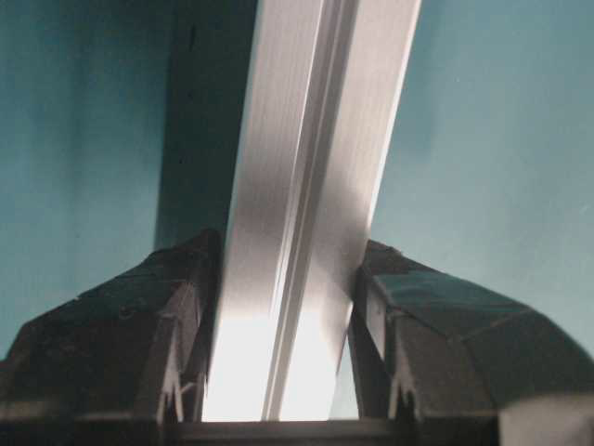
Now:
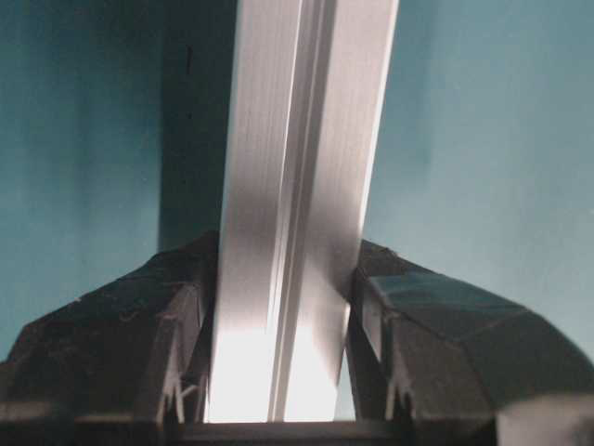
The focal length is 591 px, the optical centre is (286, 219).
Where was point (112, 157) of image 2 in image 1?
[112, 135]
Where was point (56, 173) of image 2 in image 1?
[54, 148]
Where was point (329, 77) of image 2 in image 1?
[344, 76]
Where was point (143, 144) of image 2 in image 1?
[144, 123]
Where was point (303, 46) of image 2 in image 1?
[319, 43]
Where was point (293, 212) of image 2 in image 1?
[301, 208]
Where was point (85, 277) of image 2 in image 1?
[81, 253]
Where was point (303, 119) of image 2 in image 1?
[316, 116]
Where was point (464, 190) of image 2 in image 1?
[463, 181]
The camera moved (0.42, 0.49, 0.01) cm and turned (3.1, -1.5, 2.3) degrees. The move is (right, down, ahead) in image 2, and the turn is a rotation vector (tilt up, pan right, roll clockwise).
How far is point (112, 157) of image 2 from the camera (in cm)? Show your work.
In image 1: (112, 135)
Lens distortion: small
With the camera's turn undone = (112, 135) rotated by (-3.1, 1.5, -2.3) degrees = (127, 175)
Parallax in y = 175 - 157 = 18 px
Pixels from centre = 175 - 219 = -44 px
Depth = (focal length × move down - pixels from centre × move ahead) / parallax = (591 × 0.49 - (-44) × 0.01) / 18 = (289.59 - (-0.44)) / 18 = 290.03 / 18 = 16.1 cm
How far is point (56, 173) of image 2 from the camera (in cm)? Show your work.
In image 1: (54, 148)
Lens distortion: small
With the camera's turn undone = (54, 148) rotated by (-3.1, 1.5, -2.3) degrees = (71, 190)
Parallax in y = 190 - 173 = 17 px
Pixels from centre = 190 - 219 = -29 px
Depth = (focal length × move down - pixels from centre × move ahead) / parallax = (591 × 0.49 - (-29) × 0.01) / 17 = (289.59 - (-0.29)) / 17 = 289.88 / 17 = 17.1 cm
